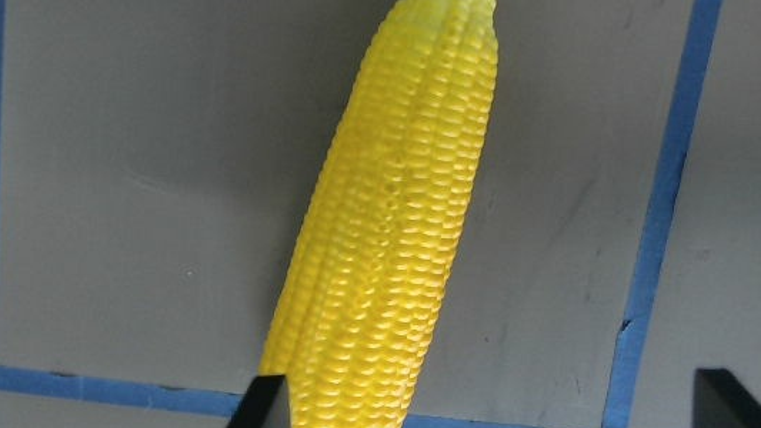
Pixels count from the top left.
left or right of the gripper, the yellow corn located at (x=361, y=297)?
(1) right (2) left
2
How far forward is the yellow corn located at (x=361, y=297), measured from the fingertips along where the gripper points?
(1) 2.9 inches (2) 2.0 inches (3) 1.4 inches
3
